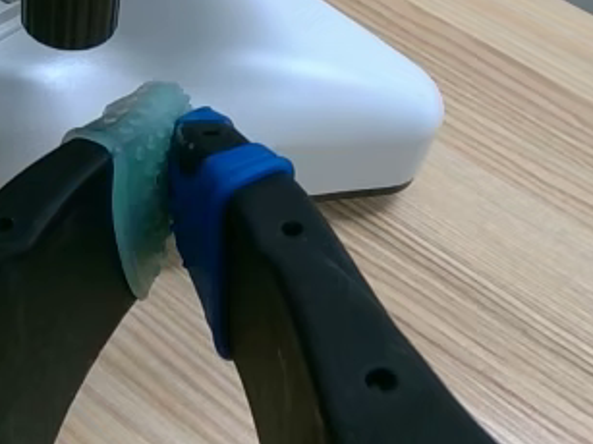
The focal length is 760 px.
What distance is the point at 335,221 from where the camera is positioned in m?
0.264

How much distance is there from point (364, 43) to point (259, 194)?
163mm

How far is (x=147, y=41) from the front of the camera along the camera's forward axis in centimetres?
21.2

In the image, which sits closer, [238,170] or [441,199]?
[238,170]

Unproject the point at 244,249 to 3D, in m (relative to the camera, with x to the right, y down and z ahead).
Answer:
(-0.007, 0.003, 0.096)

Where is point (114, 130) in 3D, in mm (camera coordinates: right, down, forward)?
(-27, -14, 112)

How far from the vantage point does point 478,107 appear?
324mm

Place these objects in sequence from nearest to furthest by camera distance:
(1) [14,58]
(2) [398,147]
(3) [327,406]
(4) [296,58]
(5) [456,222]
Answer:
1. (3) [327,406]
2. (1) [14,58]
3. (4) [296,58]
4. (2) [398,147]
5. (5) [456,222]

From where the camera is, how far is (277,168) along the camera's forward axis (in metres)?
0.105

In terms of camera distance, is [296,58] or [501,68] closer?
[296,58]

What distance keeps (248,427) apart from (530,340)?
0.099m

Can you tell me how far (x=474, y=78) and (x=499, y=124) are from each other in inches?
1.12

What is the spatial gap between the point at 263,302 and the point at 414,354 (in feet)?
0.069

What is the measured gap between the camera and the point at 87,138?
0.109 meters

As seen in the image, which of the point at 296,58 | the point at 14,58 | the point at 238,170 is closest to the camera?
the point at 238,170

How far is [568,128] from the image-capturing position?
32.9 centimetres

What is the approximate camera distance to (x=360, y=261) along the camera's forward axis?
0.841 feet

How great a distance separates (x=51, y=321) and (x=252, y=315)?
2.5cm

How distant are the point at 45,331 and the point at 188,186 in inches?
1.21

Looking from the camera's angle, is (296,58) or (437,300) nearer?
(296,58)

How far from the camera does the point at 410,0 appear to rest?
14.33 inches

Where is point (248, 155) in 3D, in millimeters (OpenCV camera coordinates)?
(-7, -9, 106)

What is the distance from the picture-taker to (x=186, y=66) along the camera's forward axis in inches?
8.44
